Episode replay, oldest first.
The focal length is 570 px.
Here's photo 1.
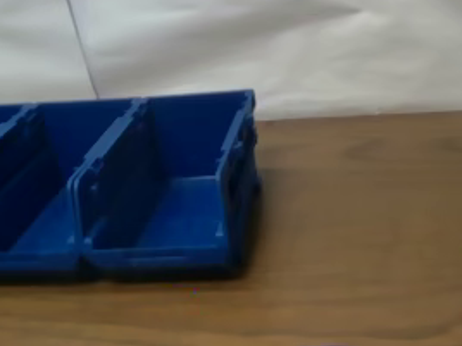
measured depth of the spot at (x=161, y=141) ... 51.1 cm
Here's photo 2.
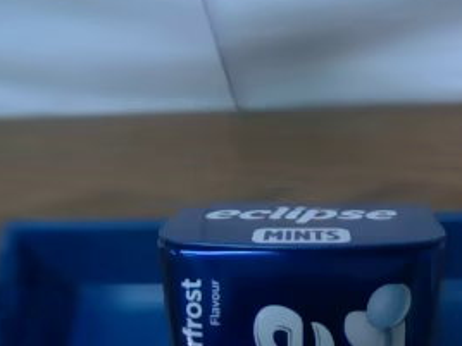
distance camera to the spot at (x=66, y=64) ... 37.2 cm
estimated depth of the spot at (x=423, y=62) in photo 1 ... 56.1 cm
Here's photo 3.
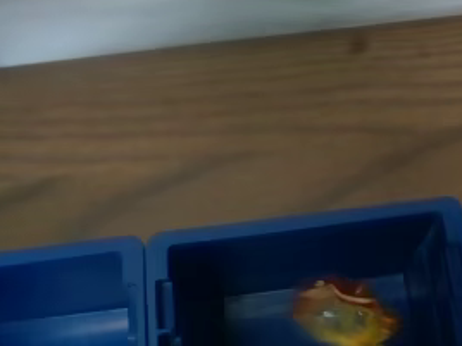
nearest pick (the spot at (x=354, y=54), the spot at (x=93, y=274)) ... the spot at (x=93, y=274)
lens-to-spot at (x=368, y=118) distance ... 27.6 cm
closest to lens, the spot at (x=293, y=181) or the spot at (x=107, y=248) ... the spot at (x=107, y=248)
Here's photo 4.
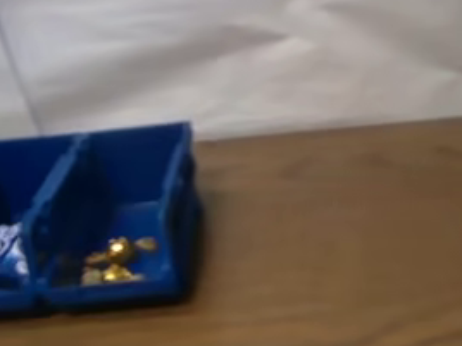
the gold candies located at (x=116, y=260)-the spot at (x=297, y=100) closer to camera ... the gold candies located at (x=116, y=260)
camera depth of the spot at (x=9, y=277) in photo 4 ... 45.3 cm
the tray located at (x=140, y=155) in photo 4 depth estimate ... 53.9 cm
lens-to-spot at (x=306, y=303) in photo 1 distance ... 36.1 cm
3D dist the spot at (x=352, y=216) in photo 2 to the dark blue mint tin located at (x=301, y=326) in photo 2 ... 1.7 cm
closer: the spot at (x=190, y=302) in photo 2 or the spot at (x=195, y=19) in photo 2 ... the spot at (x=190, y=302) in photo 2
